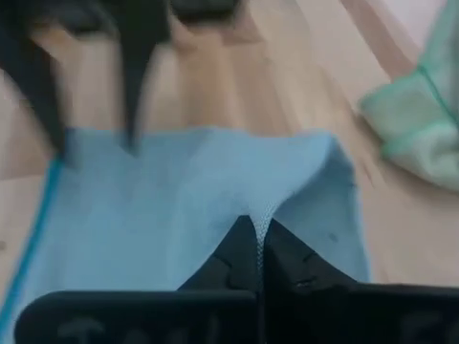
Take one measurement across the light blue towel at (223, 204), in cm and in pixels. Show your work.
Actual size ≈ 20.9 cm
Edge pixels: (30, 239), (354, 182)
Size in pixels = √((354 - 30)² + (239 - 182)²) = 329 px
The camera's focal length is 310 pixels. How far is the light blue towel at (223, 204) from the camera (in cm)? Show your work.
Depth = focal length × actual size / size in pixels = 310 × 20.9 / 329 = 19.7 cm
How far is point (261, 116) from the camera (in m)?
0.240
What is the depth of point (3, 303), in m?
0.171
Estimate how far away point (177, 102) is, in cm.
24.9
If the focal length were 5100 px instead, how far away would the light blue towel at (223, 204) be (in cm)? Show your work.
Depth = focal length × actual size / size in pixels = 5100 × 20.9 / 329 = 324.0 cm
